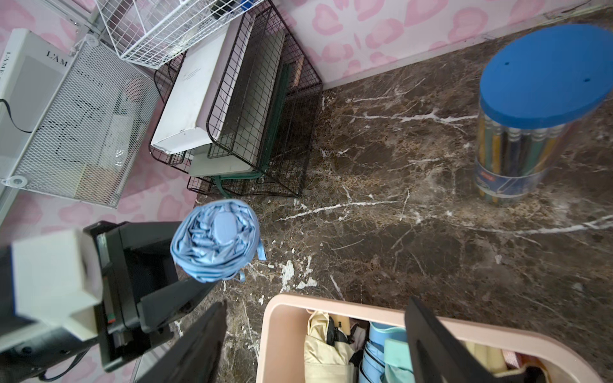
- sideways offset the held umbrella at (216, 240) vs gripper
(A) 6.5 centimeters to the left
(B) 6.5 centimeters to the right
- A
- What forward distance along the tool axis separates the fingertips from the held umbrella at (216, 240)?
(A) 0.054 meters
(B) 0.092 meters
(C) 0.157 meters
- A
